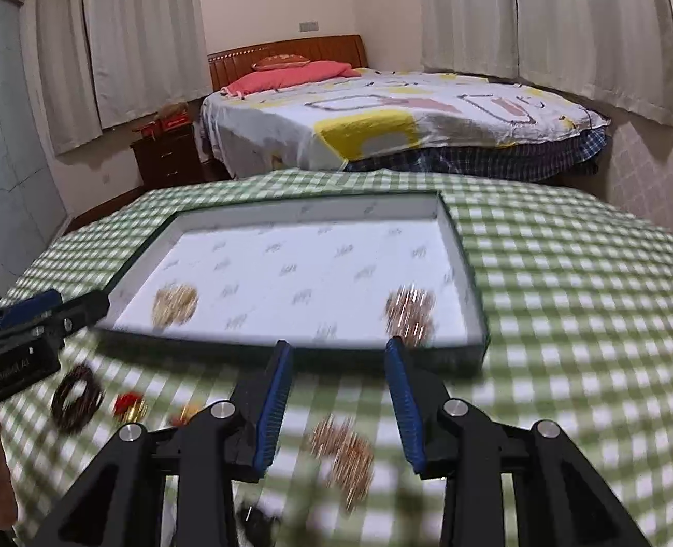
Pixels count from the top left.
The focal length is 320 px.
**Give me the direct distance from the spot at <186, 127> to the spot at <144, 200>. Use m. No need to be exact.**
About 1.58 meters.

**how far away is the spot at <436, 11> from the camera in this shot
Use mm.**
It's roughly 1443 millimeters from the lens.

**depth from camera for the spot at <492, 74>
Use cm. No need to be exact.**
Somewhere near 137 centimeters.

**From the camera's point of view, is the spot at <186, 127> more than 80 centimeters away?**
yep

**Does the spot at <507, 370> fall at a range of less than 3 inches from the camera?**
nope

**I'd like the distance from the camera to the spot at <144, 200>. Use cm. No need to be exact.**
I'd say 62 centimeters.

